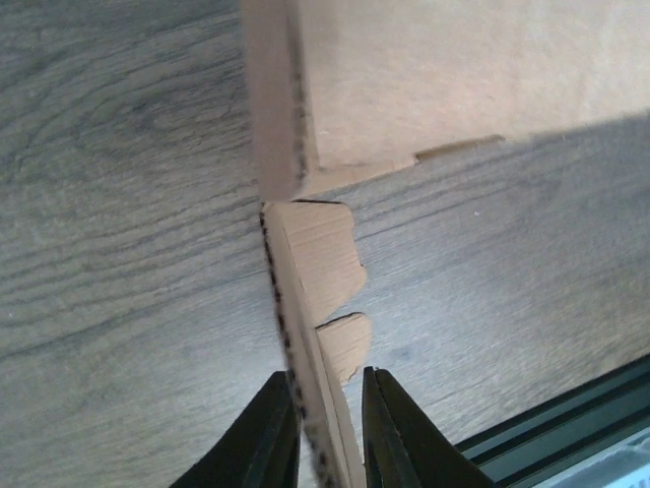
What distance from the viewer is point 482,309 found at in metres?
0.300

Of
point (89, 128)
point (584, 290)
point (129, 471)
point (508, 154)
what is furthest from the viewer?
point (584, 290)

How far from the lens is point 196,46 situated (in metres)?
0.242

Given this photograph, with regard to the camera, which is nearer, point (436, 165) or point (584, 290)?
point (436, 165)

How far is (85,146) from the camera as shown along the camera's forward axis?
235mm

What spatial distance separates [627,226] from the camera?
0.319 metres

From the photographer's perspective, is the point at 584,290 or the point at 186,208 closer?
the point at 186,208

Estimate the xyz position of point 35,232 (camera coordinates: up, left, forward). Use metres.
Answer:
(0.009, 0.175, 0.234)

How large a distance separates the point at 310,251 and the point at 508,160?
161mm

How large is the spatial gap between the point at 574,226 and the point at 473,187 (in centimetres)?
9.3

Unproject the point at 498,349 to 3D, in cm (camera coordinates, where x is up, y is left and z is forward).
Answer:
(-7.9, -13.1, 30.6)

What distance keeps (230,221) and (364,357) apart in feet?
0.437

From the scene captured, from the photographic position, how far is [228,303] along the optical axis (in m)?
0.261

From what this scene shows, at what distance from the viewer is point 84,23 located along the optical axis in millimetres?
228

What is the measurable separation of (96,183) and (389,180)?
0.186 meters

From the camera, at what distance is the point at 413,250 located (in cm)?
28.4

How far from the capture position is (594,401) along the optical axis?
330mm

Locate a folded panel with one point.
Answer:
(427, 81)
